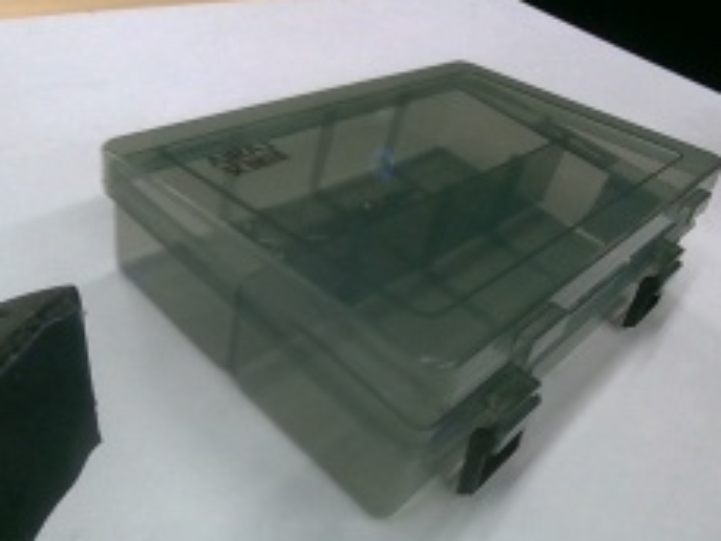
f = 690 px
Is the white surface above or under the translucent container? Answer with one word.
Under
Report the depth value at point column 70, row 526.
About 0.163 meters from the camera.
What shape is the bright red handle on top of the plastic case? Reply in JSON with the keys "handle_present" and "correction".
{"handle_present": false, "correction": "There is no red handle on top of the case; its top is a flat, see-through panel."}
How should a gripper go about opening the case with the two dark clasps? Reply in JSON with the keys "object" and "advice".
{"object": "plastic case", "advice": "Hold the case steady, release both clasps, then lift gently from the clasp side without forcing it."}
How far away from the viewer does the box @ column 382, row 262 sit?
About 0.244 meters.
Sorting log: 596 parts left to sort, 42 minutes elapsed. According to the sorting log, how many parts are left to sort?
There are 596 parts left to sort.
